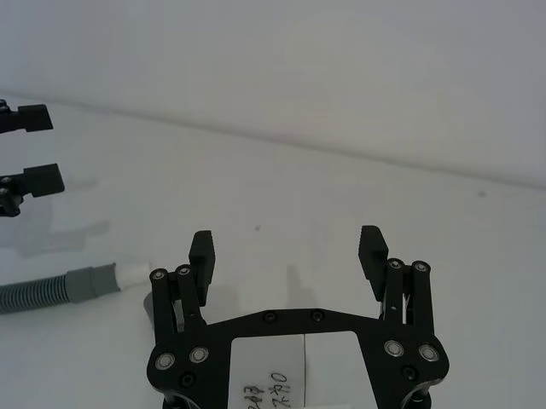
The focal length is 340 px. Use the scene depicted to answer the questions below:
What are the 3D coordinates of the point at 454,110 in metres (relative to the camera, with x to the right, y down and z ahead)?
(0.215, -0.113, 0.398)

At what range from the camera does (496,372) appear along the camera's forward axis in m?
0.263

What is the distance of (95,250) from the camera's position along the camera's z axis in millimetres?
320

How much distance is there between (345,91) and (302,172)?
0.112 metres

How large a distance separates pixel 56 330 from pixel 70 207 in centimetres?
14.6

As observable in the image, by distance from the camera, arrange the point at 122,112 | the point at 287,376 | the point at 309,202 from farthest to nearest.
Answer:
the point at 122,112
the point at 309,202
the point at 287,376

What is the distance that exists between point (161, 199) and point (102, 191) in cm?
7.1

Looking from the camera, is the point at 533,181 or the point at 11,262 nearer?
the point at 11,262

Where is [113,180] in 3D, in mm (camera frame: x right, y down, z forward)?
(-191, -29, 396)

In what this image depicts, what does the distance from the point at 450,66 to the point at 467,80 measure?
26mm

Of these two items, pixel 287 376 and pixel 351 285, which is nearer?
pixel 287 376

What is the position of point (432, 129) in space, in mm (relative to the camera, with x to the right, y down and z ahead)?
(198, -95, 418)

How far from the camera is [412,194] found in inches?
15.93

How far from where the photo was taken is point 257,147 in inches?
18.25

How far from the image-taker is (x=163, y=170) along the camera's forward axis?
1.354 ft

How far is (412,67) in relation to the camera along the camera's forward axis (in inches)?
14.78

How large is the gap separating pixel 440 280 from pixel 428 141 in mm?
193

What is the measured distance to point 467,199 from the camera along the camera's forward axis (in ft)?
1.326

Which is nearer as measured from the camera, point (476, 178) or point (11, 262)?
point (11, 262)

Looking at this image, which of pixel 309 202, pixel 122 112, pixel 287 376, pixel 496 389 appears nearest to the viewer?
pixel 287 376

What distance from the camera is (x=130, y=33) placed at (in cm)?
42.4

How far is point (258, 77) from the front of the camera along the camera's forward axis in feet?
1.382

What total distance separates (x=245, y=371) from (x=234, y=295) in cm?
19.9
